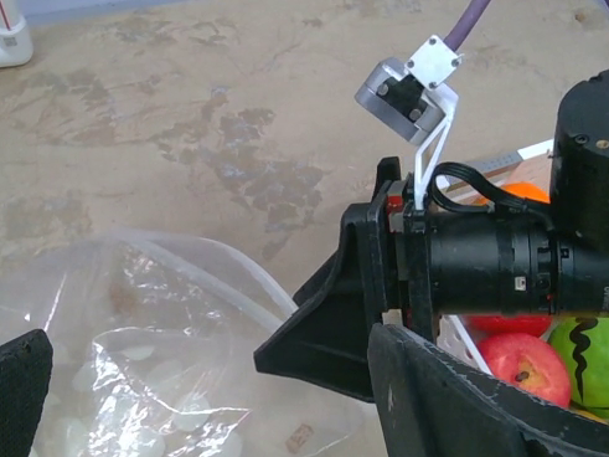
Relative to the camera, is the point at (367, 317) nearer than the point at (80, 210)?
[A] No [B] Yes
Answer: [B] Yes
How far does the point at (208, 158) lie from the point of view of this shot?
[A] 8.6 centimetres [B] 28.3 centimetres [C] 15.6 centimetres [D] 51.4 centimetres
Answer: [D] 51.4 centimetres
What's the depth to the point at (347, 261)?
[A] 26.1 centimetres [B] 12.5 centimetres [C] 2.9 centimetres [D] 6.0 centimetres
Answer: [A] 26.1 centimetres
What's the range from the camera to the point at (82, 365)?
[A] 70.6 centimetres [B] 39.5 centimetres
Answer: [B] 39.5 centimetres
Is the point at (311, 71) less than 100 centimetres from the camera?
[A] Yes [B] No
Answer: [A] Yes
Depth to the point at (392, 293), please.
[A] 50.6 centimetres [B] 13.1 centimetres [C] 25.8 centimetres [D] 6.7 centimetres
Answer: [C] 25.8 centimetres
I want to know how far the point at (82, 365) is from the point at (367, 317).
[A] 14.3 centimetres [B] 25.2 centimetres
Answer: [B] 25.2 centimetres
